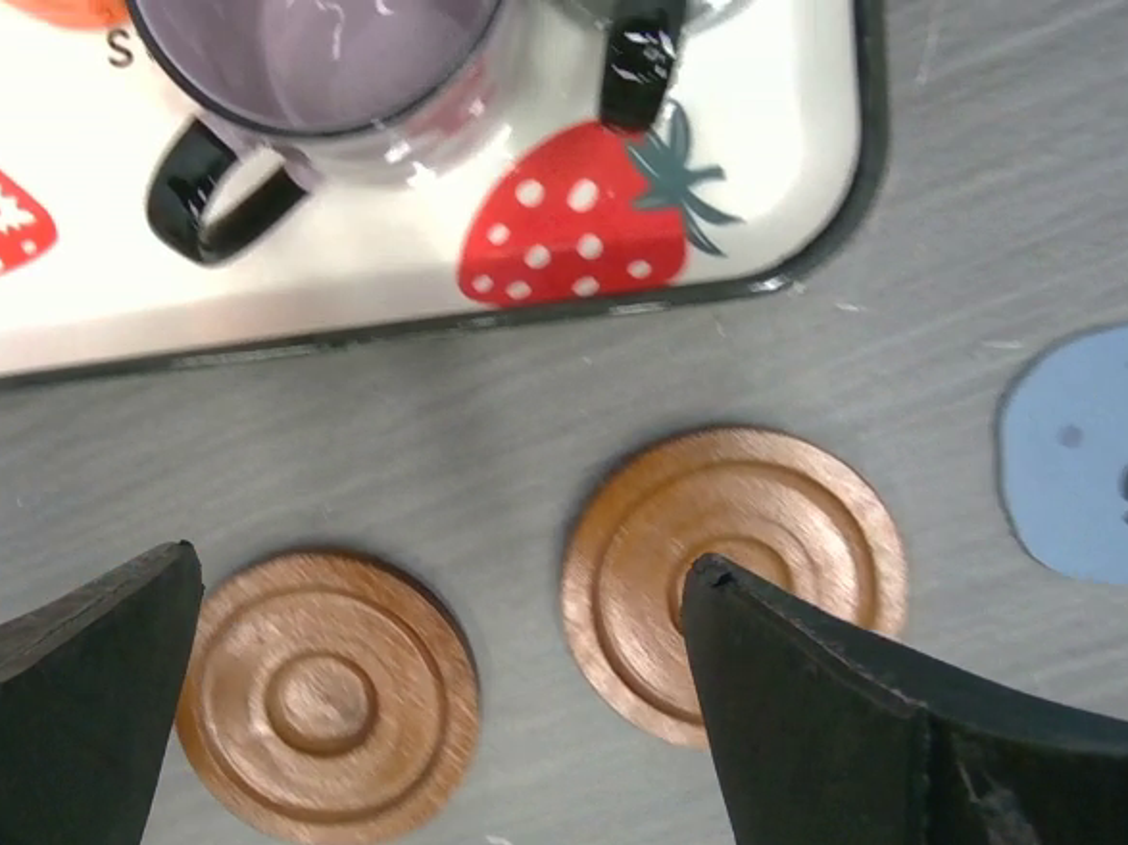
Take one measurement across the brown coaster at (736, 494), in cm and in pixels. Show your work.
Physical span ≈ 10.8 cm
Opposite edges: (575, 655), (868, 486)
Apparent span = √((868 − 575)² + (655 − 486)²) = 338 px
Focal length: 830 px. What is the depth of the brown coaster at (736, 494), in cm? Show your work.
Distance from the camera = focal length × physical span ÷ apparent span = 830 × 10.8 ÷ 338 = 26.5 cm
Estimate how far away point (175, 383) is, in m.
0.286
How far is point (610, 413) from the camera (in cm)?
27.3
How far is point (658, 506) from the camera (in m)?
0.266
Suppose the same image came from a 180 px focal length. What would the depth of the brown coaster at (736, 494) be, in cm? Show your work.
Distance from the camera = focal length × physical span ÷ apparent span = 180 × 10.8 ÷ 338 = 5.8 cm
